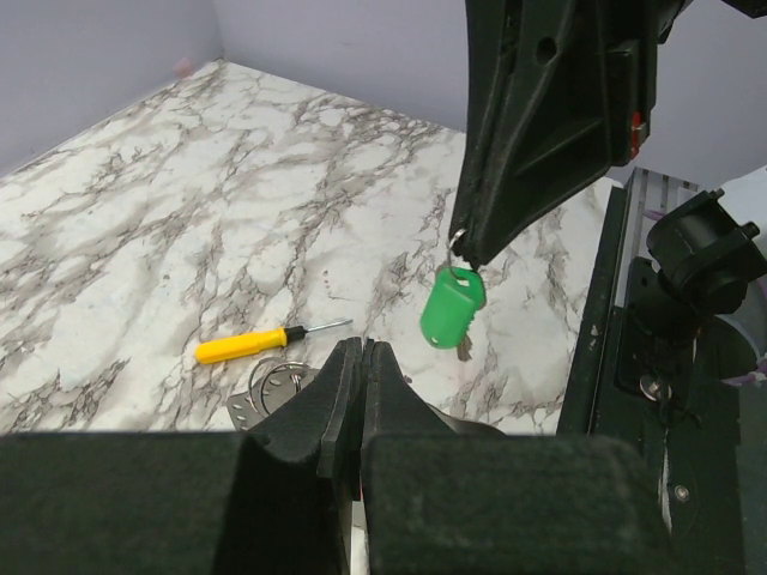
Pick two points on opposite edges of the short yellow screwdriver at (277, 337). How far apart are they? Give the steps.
Physical size ≈ 14.8 cm
Endpoints: (196, 356), (351, 321)
Size in the image = sqrt((351 - 196)^2 + (356 - 321)^2) = 159 px
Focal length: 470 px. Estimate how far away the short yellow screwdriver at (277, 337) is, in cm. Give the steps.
Depth = focal length * physical size / size in the image = 470 * 14.8 / 159 = 43.7 cm
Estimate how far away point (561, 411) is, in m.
0.431
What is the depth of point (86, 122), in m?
0.666
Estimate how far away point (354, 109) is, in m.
0.759
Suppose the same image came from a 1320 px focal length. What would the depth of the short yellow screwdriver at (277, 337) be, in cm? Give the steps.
Depth = focal length * physical size / size in the image = 1320 * 14.8 / 159 = 122.9 cm
